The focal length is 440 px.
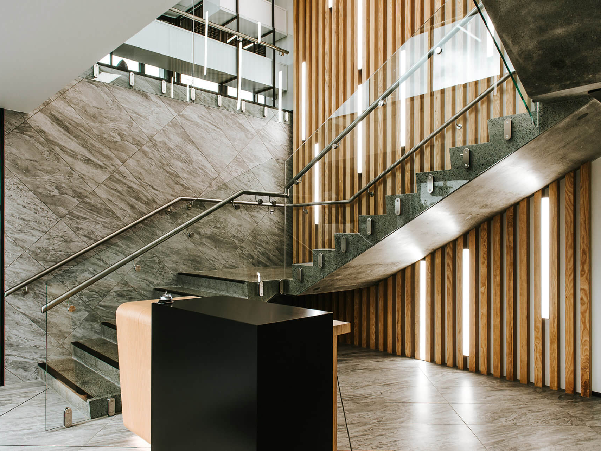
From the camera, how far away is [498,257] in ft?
15.3

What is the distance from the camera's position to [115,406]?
12.1ft

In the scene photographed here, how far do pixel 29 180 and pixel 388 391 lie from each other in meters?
4.28

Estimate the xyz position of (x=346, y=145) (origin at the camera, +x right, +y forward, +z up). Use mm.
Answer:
(460, 4413, 805)

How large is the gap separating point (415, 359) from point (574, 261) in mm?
2126

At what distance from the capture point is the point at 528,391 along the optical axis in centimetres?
424

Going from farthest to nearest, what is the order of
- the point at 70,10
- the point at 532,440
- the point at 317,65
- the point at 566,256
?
the point at 317,65, the point at 566,256, the point at 532,440, the point at 70,10

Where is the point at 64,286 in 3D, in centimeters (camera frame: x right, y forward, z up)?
(-192, 360, -49)

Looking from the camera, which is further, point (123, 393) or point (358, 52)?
point (358, 52)

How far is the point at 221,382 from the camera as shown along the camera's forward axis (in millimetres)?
1412

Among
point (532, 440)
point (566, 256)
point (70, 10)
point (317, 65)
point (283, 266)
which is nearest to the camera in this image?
point (70, 10)

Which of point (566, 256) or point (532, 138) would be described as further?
point (566, 256)

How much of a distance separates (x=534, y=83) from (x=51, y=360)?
403cm

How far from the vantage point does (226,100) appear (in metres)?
6.27

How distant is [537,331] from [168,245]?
12.8 feet

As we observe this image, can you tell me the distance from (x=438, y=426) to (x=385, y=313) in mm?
2421

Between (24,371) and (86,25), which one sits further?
(24,371)

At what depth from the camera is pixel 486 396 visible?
4074mm

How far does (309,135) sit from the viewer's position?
22.2 ft

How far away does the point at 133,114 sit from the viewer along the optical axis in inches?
213

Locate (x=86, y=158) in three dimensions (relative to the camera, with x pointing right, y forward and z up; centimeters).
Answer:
(-244, 504, 76)

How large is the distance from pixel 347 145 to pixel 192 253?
7.09 feet

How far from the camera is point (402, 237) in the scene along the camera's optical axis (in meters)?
4.28
